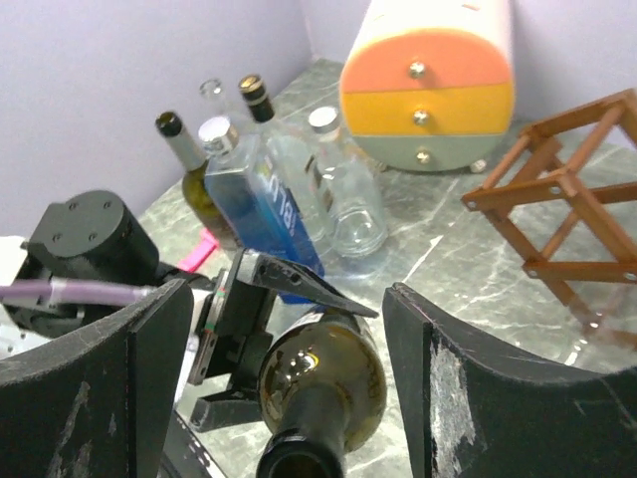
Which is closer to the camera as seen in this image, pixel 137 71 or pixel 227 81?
pixel 137 71

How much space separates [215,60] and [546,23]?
0.572m

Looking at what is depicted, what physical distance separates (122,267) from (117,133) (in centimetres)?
56.5

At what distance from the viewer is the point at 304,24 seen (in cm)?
95.8

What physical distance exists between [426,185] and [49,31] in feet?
2.024

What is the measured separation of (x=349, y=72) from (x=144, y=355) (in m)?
0.542

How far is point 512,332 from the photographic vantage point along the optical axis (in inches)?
21.08

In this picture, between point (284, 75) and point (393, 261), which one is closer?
point (393, 261)

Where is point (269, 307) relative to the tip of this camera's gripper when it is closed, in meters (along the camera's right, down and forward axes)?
(-0.031, 0.039, 0.209)

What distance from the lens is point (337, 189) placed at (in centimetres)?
56.6

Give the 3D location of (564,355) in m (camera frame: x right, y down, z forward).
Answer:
(0.284, 0.134, 0.506)

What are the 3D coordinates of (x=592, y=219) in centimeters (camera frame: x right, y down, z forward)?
(23.7, -1.7, 37.9)

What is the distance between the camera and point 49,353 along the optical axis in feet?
0.275

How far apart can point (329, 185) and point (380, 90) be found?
0.491 feet

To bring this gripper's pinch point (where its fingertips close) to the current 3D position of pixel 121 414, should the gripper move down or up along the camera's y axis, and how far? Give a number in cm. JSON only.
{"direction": "down", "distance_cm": 2.0}

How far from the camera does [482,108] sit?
569 mm

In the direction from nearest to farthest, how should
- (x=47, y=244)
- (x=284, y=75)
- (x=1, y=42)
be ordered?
(x=47, y=244) < (x=1, y=42) < (x=284, y=75)

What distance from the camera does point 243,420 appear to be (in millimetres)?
301

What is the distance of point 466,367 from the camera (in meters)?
0.076

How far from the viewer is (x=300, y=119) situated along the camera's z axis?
87.8cm

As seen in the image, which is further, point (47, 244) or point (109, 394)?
point (47, 244)

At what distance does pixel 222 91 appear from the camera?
552 millimetres

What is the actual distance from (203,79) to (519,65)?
0.562 metres

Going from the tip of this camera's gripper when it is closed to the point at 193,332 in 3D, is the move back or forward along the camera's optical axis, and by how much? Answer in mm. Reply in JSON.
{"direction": "forward", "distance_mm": 134}

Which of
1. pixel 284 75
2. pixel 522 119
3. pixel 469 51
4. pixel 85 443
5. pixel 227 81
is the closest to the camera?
pixel 85 443

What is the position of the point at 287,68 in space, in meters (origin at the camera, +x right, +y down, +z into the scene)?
(-0.072, -0.388, 0.976)

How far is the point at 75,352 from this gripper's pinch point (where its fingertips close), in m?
0.076
